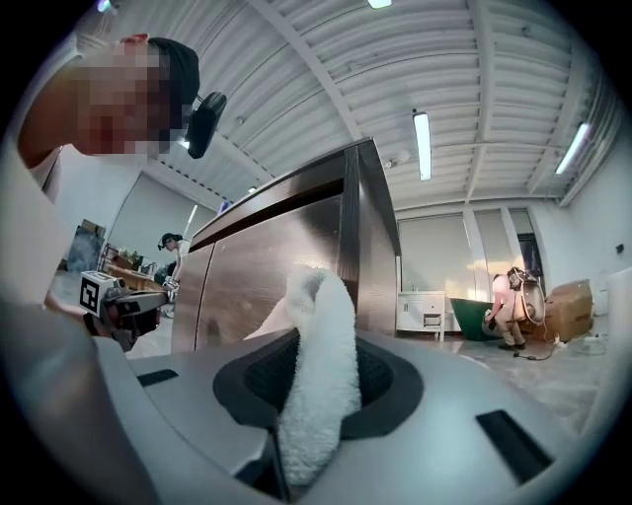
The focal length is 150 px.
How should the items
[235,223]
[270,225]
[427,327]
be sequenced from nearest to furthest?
[270,225]
[235,223]
[427,327]

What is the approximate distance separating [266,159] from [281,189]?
2.939 m

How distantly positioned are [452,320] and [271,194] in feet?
10.971

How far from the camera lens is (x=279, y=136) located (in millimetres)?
1996

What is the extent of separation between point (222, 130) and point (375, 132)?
247.5 cm

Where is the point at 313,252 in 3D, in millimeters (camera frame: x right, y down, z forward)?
(-8, -1, 156)

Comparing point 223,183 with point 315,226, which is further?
point 223,183

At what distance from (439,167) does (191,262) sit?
3.502 m

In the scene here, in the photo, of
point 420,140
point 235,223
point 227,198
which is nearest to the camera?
point 235,223

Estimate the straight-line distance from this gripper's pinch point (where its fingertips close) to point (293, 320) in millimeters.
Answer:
20

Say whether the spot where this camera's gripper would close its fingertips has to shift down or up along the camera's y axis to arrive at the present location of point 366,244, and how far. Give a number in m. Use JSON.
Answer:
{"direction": "up", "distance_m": 0.063}

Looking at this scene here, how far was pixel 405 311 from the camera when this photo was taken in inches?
86.81

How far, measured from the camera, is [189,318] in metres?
0.334

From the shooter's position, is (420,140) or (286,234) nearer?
(286,234)

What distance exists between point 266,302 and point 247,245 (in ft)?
0.385

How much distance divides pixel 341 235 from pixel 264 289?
0.122m

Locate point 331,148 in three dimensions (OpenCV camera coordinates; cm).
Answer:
(16.4, -174.3, 217.0)

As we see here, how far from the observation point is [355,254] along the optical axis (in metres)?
0.128

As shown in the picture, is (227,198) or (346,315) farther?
(227,198)

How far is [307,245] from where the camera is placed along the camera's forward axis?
164 mm

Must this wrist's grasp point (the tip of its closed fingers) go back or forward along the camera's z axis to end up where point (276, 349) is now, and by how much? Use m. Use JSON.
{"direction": "back", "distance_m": 0.023}

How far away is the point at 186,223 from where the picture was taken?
305.4 cm

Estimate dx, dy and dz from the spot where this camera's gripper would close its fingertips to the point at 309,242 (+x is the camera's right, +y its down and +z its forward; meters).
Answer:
(-0.006, -0.065, 0.057)

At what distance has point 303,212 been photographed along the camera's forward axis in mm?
184

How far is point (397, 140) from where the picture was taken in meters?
1.834

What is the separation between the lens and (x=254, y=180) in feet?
9.984

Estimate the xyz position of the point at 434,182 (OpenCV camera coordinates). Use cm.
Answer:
(231.7, -144.1, 244.2)
